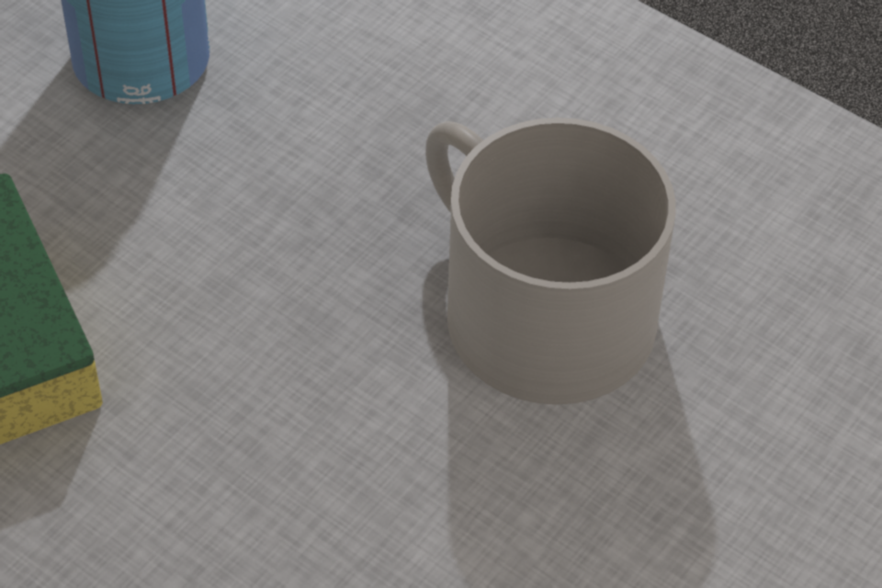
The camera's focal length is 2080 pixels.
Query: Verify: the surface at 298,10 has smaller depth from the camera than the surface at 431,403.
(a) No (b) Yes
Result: a
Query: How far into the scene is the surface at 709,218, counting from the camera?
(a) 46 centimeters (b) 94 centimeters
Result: b
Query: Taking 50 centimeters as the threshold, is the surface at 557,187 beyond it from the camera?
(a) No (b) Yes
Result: b
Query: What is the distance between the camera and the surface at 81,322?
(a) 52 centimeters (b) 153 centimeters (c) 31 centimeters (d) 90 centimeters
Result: d
